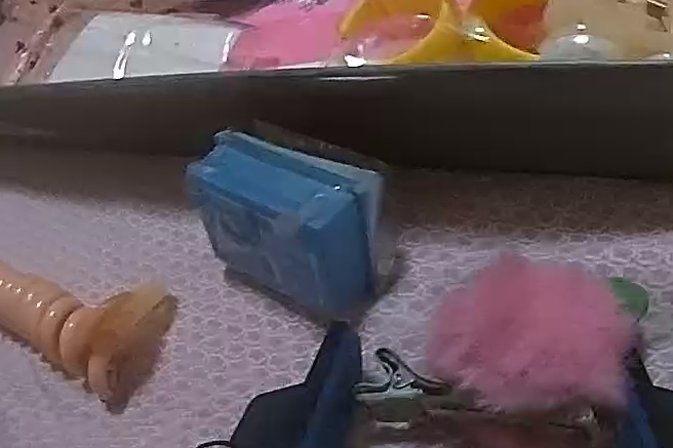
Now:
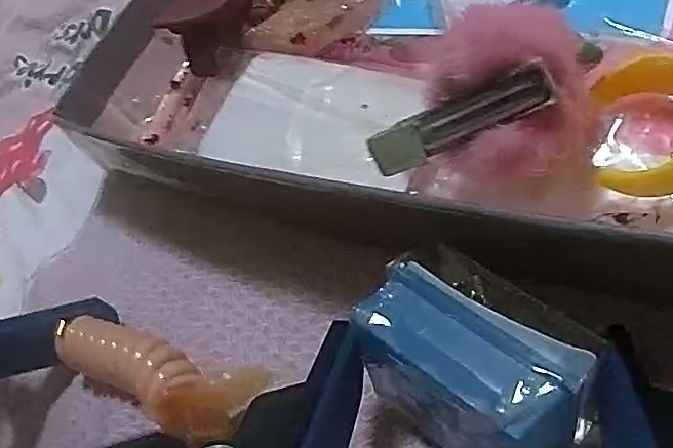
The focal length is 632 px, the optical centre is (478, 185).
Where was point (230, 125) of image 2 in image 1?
[72, 66]
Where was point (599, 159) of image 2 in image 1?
[362, 64]
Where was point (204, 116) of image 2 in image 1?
[49, 64]
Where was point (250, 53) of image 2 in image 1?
[91, 13]
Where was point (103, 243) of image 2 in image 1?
out of view
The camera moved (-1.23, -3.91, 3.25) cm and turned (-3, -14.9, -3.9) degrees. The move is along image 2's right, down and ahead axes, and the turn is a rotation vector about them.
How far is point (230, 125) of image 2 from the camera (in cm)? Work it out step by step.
In image 1: (72, 66)
Lens distortion: too large to triangulate
Depth ≈ 17.5 cm
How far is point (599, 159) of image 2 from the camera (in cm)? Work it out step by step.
In image 1: (362, 64)
Lens distortion: small
Corrected for the turn = (362, 64) rotated by (3, 14.9, 3.9) degrees = (537, 29)
Parallax in y = 29 − 159 = -130 px
Pixels from centre = 29 − 185 = -156 px
Depth = (focal length × move down − pixels from centre × move ahead) / parallax = (632 × (-3.91) − (-156) × 3.25) / (-130) = (-2471.12 − (-507)) / (-130) = -1964.12 / (-130) = 15.1 cm
